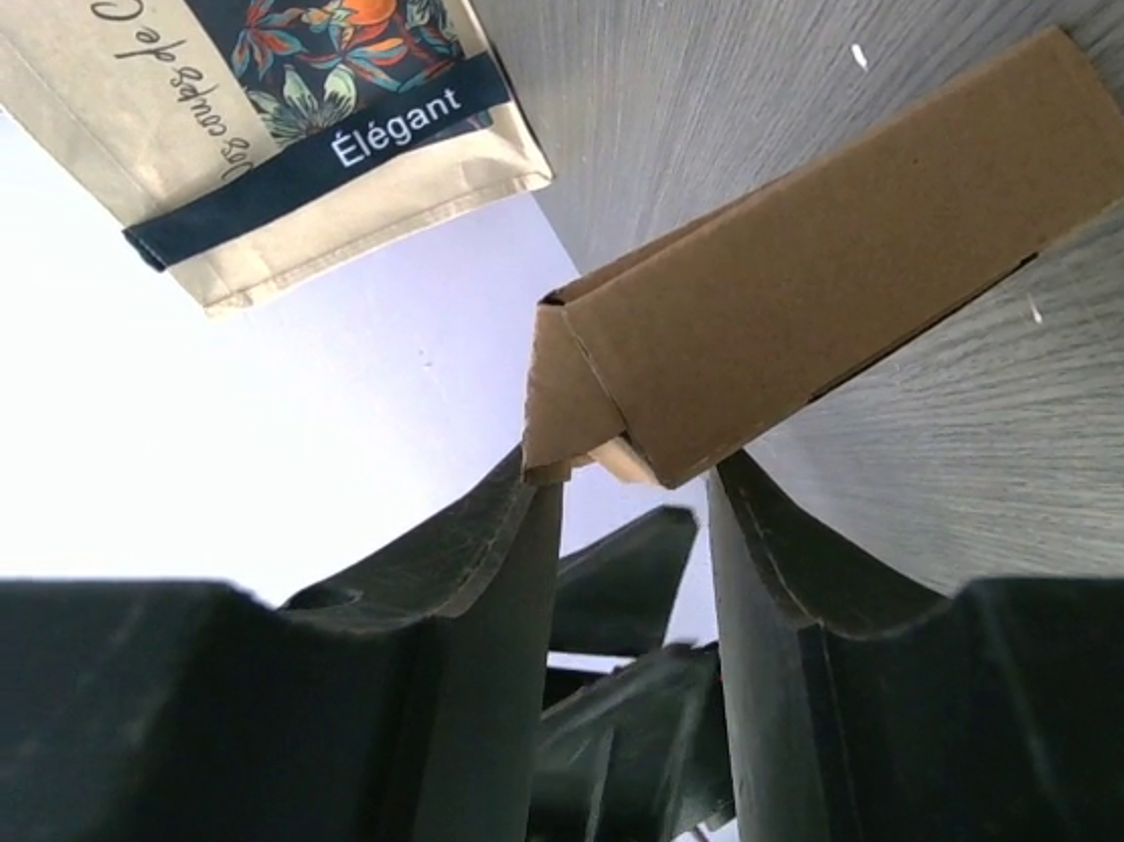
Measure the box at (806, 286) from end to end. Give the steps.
Physical size ≈ 9.6 cm
Endpoints: (525, 437), (1122, 119)
Size in pixels = sqrt((1122 - 525)^2 + (437 - 119)^2) = 676 px
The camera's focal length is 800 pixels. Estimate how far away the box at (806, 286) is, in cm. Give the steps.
Distance = focal length * physical size / size in pixels = 800 * 9.6 / 676 = 11.4 cm
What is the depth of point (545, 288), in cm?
78.0
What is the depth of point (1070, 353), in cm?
15.0
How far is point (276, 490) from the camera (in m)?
0.740
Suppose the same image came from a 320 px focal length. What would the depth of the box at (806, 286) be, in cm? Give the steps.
Distance = focal length * physical size / size in pixels = 320 * 9.6 / 676 = 4.5 cm
